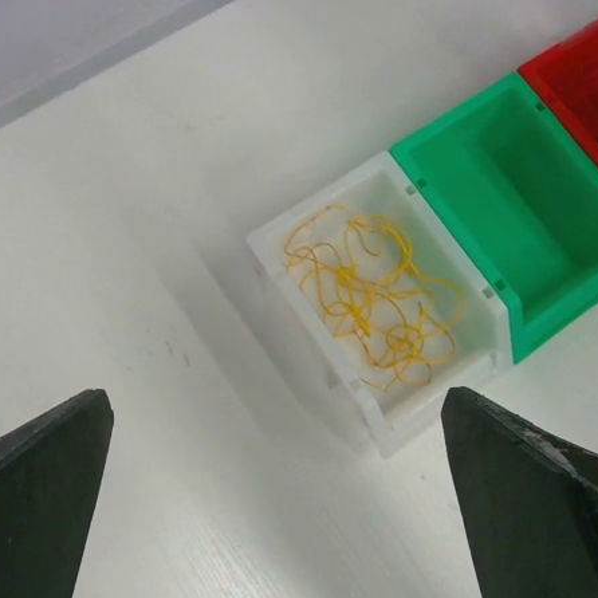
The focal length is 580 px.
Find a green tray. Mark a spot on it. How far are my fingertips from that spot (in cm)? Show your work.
Where the fingertips would meet: pixel (275, 396), depth ≈ 14.9 cm
Green tray: pixel (535, 215), depth ≈ 48.6 cm
Ahead = object depth − fingertip depth = 48.6 − 14.9 = 33.7 cm
Right of the fingertips ≈ 21.5 cm
Down from the fingertips ≈ -11.0 cm
Total distance = √(ahead² + right² + down²) = √(33.7² + 21.5² + (-11.0)²) = 41.5 cm
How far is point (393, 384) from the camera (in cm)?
45.0
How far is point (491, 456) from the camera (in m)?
0.114
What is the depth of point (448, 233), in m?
0.401
